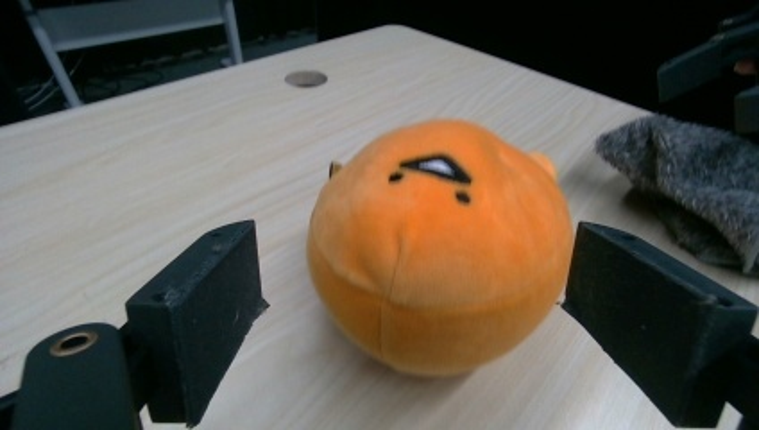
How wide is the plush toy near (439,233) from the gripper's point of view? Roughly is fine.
I'd say 5 in.
